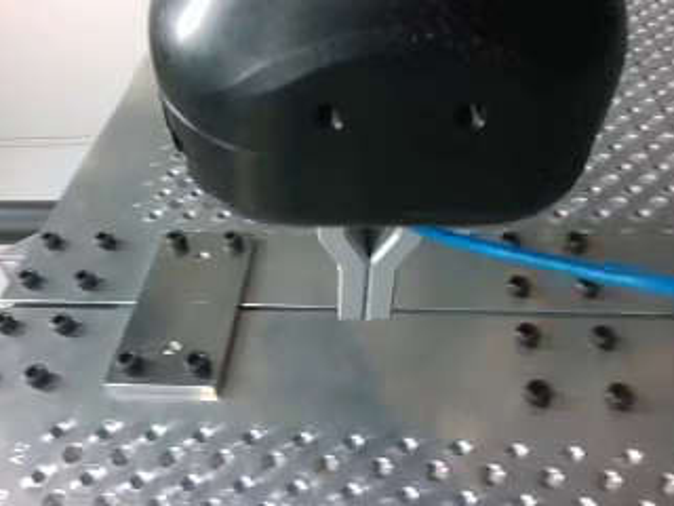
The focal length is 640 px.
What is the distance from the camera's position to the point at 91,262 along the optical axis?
0.333 m

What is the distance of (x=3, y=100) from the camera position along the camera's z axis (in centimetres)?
160.7

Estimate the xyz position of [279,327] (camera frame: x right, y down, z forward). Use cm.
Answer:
(-2.7, 3.4, 29.1)

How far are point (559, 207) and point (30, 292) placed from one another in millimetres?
275

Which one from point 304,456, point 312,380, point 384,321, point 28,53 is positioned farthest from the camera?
point 28,53

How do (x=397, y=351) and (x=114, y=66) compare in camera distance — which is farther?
(x=114, y=66)

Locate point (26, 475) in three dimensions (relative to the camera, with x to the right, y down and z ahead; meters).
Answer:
(-0.120, 0.086, 0.242)

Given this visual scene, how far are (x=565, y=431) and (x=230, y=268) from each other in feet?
0.551

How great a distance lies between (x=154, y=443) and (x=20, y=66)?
5.100 feet

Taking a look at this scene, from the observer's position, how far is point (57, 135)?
5.480 ft

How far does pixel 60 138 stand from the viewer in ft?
5.491

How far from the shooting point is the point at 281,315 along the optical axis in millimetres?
296

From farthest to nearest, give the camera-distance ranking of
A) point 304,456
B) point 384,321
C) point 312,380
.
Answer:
point 384,321 > point 312,380 > point 304,456

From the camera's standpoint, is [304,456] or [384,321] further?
[384,321]

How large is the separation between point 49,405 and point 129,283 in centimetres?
7.4

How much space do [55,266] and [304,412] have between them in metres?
0.164

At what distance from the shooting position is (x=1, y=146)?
1.702 meters

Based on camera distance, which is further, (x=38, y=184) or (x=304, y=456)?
(x=38, y=184)

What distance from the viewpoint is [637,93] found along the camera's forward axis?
16.48 inches

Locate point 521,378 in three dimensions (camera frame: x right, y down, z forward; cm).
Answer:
(7.5, 5.1, 26.2)

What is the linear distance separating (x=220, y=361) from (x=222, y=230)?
0.310 ft

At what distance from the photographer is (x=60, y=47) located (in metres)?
1.498

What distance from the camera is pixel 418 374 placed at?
0.267 meters
